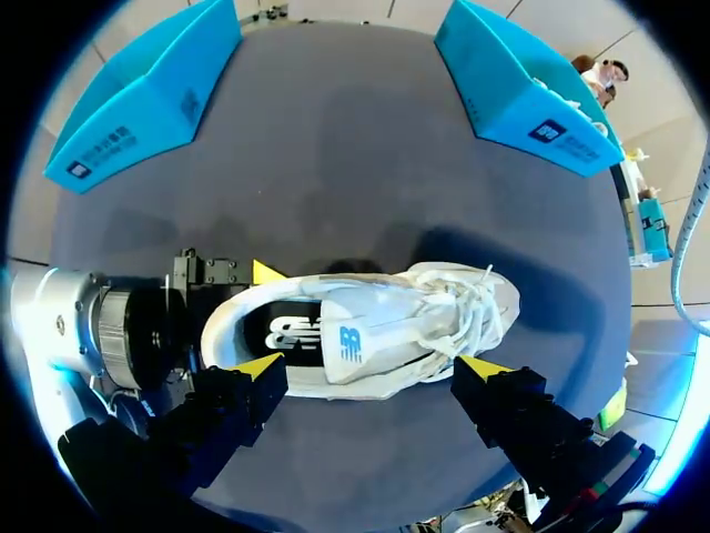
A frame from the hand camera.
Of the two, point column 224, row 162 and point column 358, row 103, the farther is point column 358, row 103.
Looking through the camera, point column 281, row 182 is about 23.3 cm away.
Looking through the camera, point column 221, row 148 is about 22.1 cm away.
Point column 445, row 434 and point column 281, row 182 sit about 37.1 cm from each other.
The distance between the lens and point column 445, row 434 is 24.4 cm.
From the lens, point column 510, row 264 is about 27.6 cm away.
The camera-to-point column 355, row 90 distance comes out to 25.7 cm.
